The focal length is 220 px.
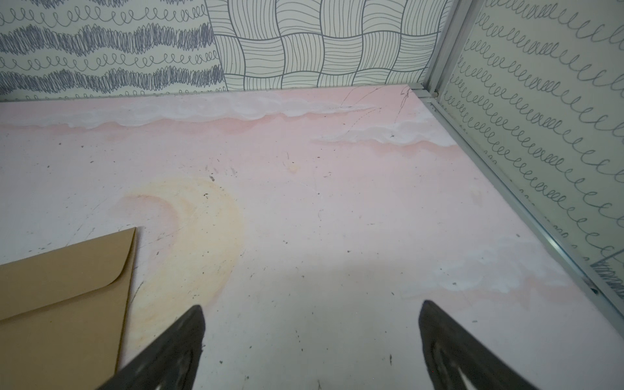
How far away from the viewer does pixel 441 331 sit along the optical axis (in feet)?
0.26

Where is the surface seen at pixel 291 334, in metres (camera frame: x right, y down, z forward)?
(-0.012, 0.092, 0.150)

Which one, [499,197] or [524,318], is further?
[499,197]

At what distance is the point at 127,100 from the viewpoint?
0.34 meters

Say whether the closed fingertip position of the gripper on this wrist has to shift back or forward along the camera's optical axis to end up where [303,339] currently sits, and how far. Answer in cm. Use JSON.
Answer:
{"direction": "forward", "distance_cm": 5.3}

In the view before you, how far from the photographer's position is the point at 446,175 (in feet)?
0.82

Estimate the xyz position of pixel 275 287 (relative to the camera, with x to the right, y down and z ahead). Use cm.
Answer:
(-2.6, 7.0, 16.9)

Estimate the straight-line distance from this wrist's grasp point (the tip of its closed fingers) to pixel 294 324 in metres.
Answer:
0.07

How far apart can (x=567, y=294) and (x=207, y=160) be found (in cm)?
35.0

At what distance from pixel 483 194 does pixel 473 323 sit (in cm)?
13.4

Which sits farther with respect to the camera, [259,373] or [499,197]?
[499,197]

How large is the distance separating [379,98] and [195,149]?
0.949ft

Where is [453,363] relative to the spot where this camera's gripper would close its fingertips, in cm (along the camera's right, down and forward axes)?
(5.0, 0.5, -2.0)

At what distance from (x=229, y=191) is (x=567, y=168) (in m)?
0.38

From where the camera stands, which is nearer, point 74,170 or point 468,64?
point 74,170

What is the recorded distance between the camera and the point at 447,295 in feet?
0.55

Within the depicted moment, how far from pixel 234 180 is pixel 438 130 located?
0.28 meters

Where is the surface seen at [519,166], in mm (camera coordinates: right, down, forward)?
(287, -31, 298)

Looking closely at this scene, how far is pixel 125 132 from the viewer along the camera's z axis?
291mm

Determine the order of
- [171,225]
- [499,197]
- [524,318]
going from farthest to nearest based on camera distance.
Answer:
[499,197] → [171,225] → [524,318]

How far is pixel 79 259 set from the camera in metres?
0.18

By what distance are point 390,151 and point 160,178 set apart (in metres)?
0.27

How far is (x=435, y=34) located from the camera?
1.252ft

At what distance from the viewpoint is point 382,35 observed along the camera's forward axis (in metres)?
0.37

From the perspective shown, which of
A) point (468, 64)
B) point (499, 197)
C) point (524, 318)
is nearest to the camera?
point (524, 318)

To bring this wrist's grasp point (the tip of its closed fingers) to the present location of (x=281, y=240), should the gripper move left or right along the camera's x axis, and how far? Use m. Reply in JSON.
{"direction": "left", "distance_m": 0.025}

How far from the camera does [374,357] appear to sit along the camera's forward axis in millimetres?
142
